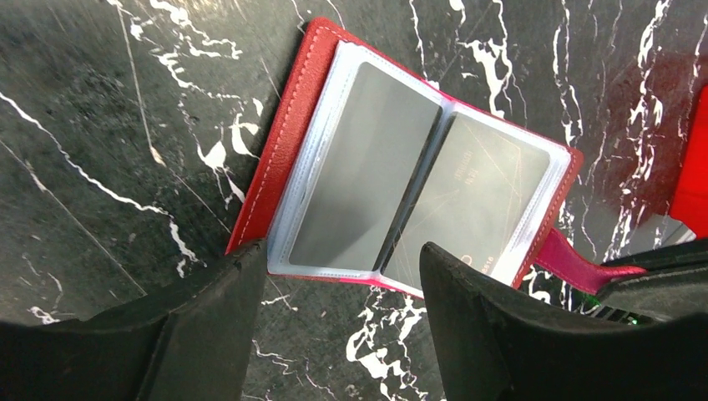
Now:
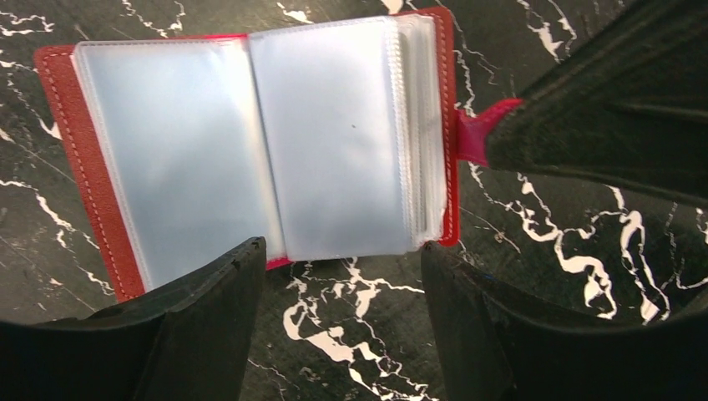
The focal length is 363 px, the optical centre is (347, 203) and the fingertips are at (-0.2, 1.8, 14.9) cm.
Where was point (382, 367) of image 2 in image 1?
[403, 380]
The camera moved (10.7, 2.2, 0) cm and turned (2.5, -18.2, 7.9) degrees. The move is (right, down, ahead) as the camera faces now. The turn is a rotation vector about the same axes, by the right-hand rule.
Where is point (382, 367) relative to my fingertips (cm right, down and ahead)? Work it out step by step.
In image 1: (403, 380)
Lens distortion: small
Without the rotation = (403, 380) rotated by (-2.5, 18.2, -7.9) degrees = (565, 404)
Parallax in x = 565 − 382 = 183 px
Pixels from centre = 565 − 347 = 218 px
Depth = (focal length × move right − pixels from centre × move ahead) / parallax = (363 × 10.7 − 218 × 0) / 183 = (3884.1 − 0) / 183 = 3884.1 / 183 = 21.2 cm
Right of the camera = (x − centre x) × depth / focal length = (382 − 347) × 21.2 / 363 = 2.0 cm
Down from the camera = (y − centre y) × depth / focal length = (367 − 203) × 21.2 / 363 = 9.6 cm
From the fingertips = (right, down, depth) − fingertips = (2.0, 9.6, 21.2) − (-0.2, 1.8, 14.9) = (2.2, 7.8, 6.3) cm
Between the fingers? no
